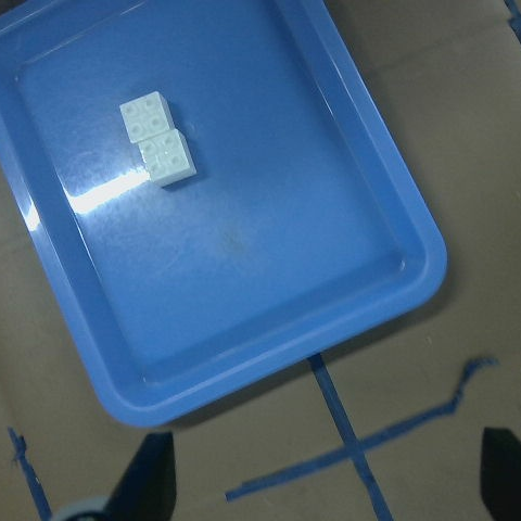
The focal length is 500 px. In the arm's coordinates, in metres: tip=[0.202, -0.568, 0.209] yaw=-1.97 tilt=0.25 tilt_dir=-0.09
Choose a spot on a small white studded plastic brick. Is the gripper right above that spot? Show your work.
Small white studded plastic brick: at (147, 114)
Where the gripper would land: (328, 374)
Gap right in the picture: about -0.131 m
Gap up in the picture: about 0.195 m
Picture right, in the arm's axes = (cos(yaw), sin(yaw)) = (cos(-1.97), sin(-1.97)) = (-0.389, -0.921)
Picture up, in the arm's axes = (-sin(yaw), cos(yaw)) = (0.921, -0.389)
Move = gap right * picture right + gap up * picture up = -0.131 * (-0.389, -0.921) + 0.195 * (0.921, -0.389) = (0.231, 0.045) m
New position = tip + move = (0.202, -0.568) + (0.231, 0.045) = (0.433, -0.523) m
Length of the move = sqrt(0.231^2 + 0.045^2) = 0.235 m
Lined up (within 0.02 m)? 0.235 >= 0.02, so no
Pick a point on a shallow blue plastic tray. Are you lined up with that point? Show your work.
Shallow blue plastic tray: at (204, 282)
Where the gripper would land: (328, 374)
Gap right in the picture: about -0.093 m
Gap up in the picture: about 0.069 m
Picture right, in the arm's axes = (cos(yaw), sin(yaw)) = (cos(-1.97), sin(-1.97)) = (-0.389, -0.921)
Picture up, in the arm's axes = (-sin(yaw), cos(yaw)) = (0.921, -0.389)
Move = gap right * picture right + gap up * picture up = -0.093 * (-0.389, -0.921) + 0.069 * (0.921, -0.389) = (0.100, 0.059) m
New position = tip + move = (0.202, -0.568) + (0.100, 0.059) = (0.302, -0.509) m
Length of the move = sqrt(0.100^2 + 0.059^2) = 0.116 m
Lined up (within 0.02 m)? 0.116 >= 0.02, so no
